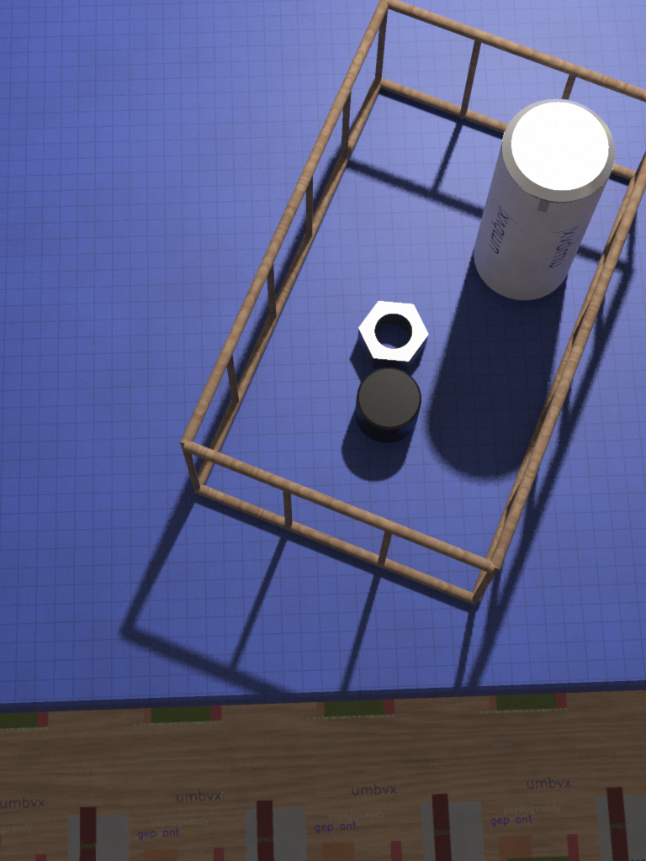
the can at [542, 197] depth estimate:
71 cm
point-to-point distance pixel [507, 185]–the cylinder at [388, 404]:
13 cm
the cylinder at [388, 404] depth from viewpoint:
78 cm
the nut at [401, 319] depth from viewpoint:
82 cm
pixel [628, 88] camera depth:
77 cm
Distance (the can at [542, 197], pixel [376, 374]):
14 cm
